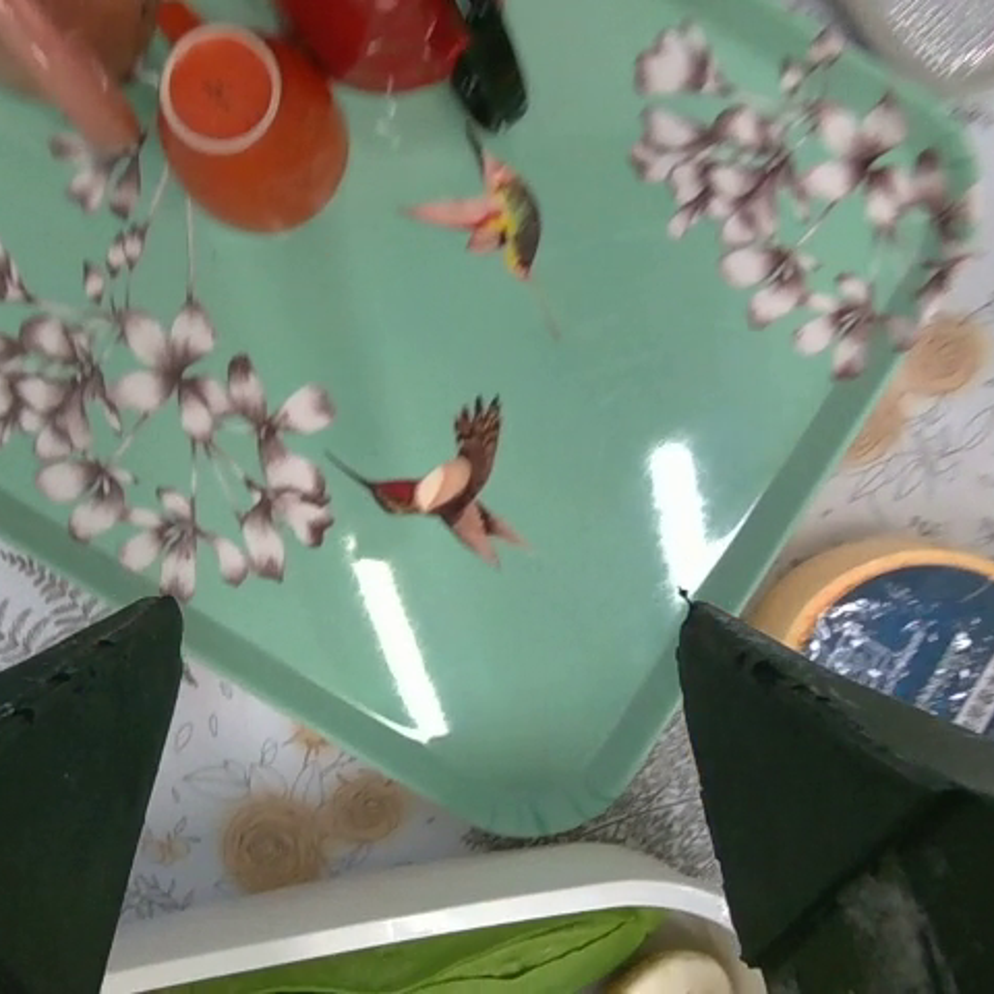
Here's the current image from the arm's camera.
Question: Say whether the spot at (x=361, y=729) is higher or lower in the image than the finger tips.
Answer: lower

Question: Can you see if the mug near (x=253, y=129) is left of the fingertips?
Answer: yes

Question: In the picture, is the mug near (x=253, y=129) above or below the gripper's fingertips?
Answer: above

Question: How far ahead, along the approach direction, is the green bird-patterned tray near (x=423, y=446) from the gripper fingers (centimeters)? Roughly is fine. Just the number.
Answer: 15

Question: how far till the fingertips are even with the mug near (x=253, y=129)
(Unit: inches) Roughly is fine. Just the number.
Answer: 7

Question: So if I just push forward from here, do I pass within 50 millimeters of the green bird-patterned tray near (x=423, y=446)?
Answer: no

